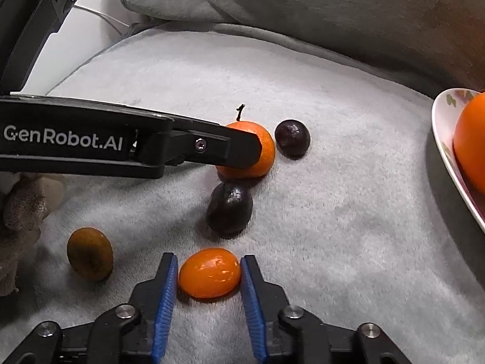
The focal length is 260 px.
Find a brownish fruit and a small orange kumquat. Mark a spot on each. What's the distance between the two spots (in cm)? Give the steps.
Brownish fruit: at (90, 253), depth ~ 12.4 cm
Small orange kumquat: at (209, 278), depth ~ 11.1 cm
Offset across the image ~ 6.1 cm
Depth offset = 12.4 - 11.1 = 1.3 cm
Straight-line distance = sqrt(offset across the image**2 + depth offset**2) = sqrt(6.1**2 + 1.3**2) = 6.2 cm
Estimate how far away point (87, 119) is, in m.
0.061
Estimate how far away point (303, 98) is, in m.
0.190
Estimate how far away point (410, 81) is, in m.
0.176
